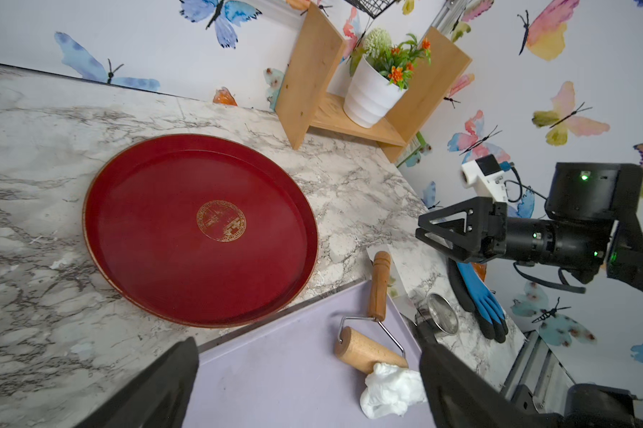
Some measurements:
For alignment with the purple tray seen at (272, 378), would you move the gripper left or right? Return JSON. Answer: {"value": "left"}
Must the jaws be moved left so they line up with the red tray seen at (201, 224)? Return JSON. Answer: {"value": true}
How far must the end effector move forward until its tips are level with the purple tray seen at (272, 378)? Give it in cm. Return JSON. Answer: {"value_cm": 10.5}
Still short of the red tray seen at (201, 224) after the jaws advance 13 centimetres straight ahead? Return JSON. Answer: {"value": true}
